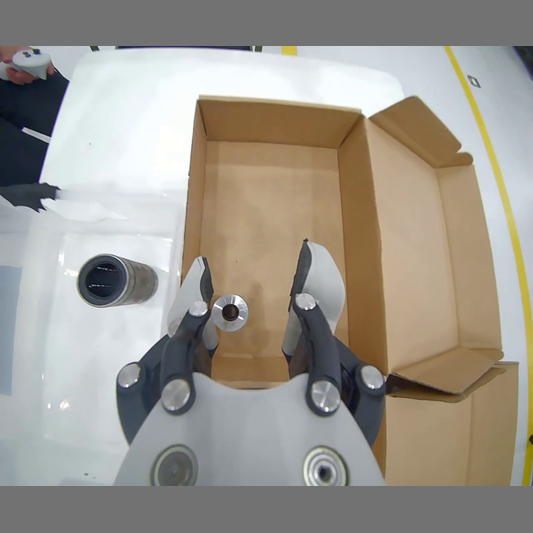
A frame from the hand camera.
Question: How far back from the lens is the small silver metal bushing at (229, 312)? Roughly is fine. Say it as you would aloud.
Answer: twenty-one centimetres

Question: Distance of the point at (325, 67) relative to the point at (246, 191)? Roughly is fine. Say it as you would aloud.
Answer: twenty-eight centimetres

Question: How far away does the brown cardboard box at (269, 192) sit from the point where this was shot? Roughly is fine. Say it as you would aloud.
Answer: twenty-eight centimetres

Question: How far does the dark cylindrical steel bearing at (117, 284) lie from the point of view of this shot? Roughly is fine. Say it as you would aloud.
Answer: twenty centimetres

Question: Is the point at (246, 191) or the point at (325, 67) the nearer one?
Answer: the point at (246, 191)

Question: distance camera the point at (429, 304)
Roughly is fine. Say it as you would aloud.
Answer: twenty-five centimetres

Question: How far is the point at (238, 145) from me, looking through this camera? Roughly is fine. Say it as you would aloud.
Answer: twenty-nine centimetres

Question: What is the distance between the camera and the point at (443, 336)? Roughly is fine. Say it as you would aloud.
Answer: twenty-six centimetres

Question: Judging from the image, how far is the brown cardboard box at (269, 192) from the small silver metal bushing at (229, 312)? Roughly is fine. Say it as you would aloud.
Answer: seventeen centimetres

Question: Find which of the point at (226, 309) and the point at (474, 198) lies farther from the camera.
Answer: the point at (474, 198)

